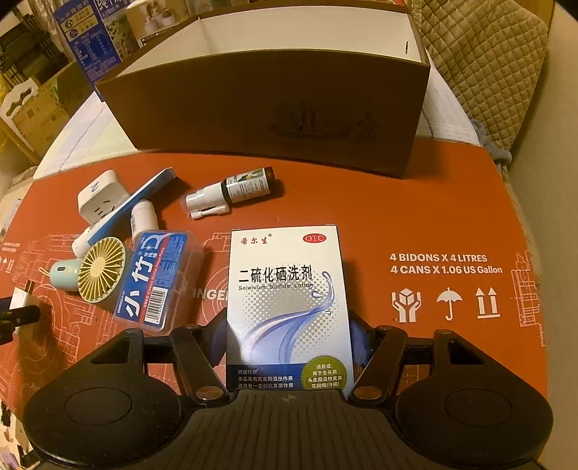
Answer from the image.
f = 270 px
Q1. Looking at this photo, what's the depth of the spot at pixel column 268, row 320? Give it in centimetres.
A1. 11.9 cm

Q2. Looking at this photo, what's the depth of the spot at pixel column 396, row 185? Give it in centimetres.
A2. 23.2 cm

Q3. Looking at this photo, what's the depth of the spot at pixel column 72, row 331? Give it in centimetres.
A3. 20.1 cm

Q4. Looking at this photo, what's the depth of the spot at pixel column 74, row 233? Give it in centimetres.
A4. 26.4 cm

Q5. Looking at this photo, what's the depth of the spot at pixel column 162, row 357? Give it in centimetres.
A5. 8.4 cm

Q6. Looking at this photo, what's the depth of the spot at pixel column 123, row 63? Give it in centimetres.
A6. 23.2 cm

